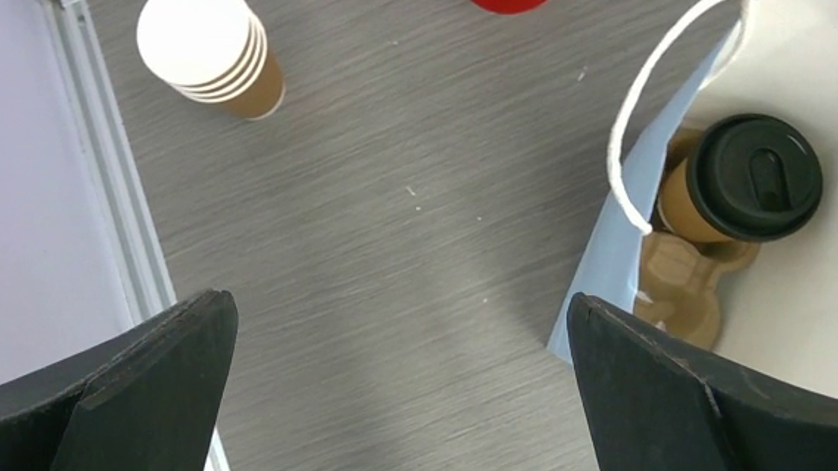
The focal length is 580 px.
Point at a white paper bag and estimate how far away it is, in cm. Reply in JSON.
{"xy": [803, 312], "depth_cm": 35.9}
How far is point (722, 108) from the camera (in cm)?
40.3
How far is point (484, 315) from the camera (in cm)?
51.1
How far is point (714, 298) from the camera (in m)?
0.449
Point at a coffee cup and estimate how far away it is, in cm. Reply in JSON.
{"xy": [747, 183], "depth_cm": 37.4}
